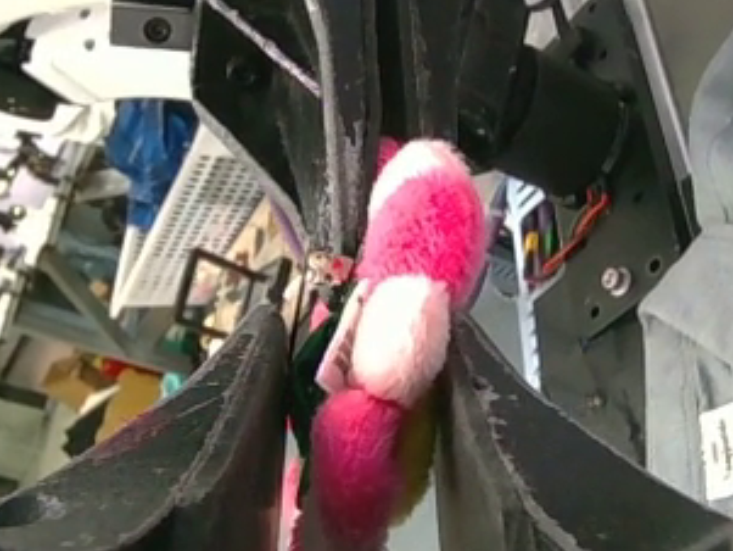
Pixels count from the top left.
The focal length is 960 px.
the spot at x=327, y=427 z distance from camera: 4.5 in
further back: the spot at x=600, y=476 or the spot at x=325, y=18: The spot at x=325, y=18
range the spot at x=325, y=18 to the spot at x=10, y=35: 15.2 in
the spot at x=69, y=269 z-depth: 124.1 in
